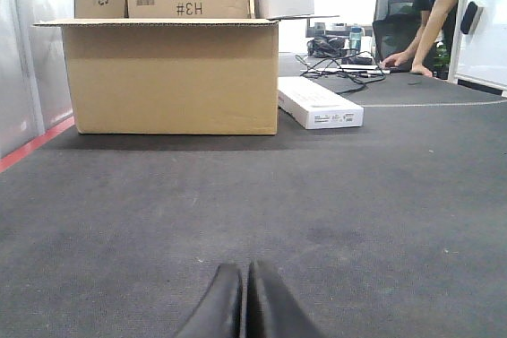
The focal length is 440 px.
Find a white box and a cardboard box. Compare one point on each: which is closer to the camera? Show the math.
White box: at (313, 106), depth: about 108.2 cm
Cardboard box: at (146, 75), depth: about 94.3 cm
Comparison: 94.3 < 108.2
Closer: cardboard box
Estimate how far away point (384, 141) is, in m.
0.944
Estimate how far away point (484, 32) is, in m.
1.575
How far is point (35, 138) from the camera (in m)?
1.056
